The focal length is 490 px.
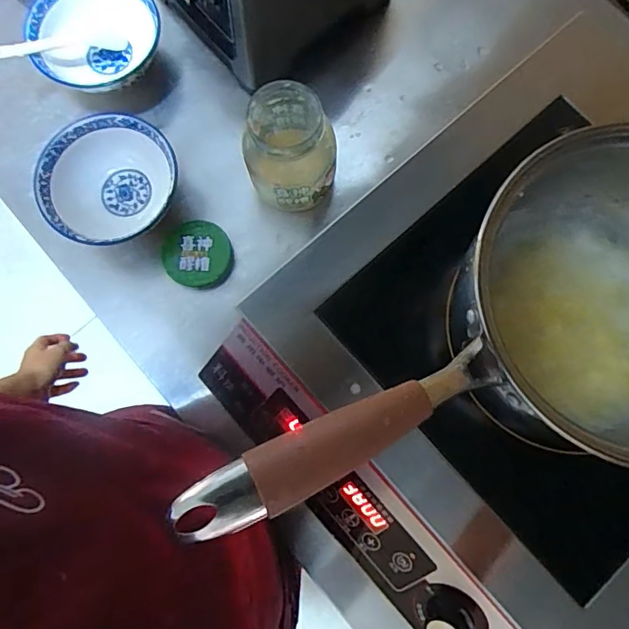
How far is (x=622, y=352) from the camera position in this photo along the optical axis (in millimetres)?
359

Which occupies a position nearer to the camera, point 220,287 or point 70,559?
point 70,559

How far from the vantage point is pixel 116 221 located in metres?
0.612

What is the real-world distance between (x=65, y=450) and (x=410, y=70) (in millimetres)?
613

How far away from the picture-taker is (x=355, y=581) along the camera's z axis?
798mm

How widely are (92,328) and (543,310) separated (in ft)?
4.063

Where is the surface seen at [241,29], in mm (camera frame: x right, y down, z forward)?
(-86, -338, 580)

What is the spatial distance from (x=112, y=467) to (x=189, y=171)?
0.424 m

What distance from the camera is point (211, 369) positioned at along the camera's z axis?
49.1cm

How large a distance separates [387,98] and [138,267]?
1.283ft

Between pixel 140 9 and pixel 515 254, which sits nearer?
pixel 515 254

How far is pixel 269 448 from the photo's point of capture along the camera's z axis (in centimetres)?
23.5

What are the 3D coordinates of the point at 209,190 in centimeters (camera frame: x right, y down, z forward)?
(-13.0, -15.6, 62.0)

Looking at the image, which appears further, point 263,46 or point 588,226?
point 263,46

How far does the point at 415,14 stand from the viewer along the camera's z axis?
0.676 m

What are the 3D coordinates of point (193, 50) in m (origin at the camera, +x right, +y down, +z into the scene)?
(-0.161, -0.353, 0.661)

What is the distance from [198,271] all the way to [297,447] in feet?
1.307

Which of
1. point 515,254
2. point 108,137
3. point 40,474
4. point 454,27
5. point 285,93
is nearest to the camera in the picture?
point 40,474

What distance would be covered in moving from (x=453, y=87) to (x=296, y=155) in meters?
0.279

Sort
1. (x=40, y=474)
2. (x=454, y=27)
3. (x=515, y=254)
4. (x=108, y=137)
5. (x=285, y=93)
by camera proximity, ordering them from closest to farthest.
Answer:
(x=40, y=474) → (x=515, y=254) → (x=285, y=93) → (x=108, y=137) → (x=454, y=27)

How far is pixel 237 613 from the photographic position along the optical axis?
285 mm

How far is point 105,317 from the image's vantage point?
0.610 m

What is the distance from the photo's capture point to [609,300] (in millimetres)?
370
